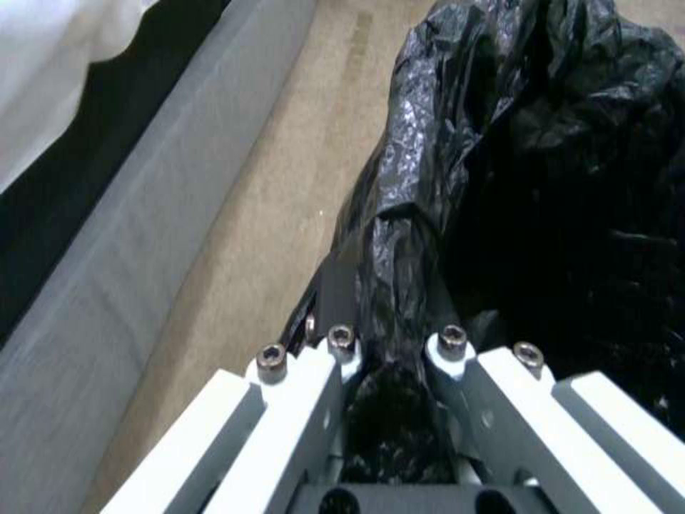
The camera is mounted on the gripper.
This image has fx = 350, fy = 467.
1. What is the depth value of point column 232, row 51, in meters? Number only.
0.544
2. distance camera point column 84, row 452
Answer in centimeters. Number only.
36.3
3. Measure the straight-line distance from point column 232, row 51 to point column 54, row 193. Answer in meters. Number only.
0.328
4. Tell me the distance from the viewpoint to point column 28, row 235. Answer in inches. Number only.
10.9
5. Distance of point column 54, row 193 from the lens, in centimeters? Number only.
29.4
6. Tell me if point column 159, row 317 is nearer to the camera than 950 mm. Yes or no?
yes
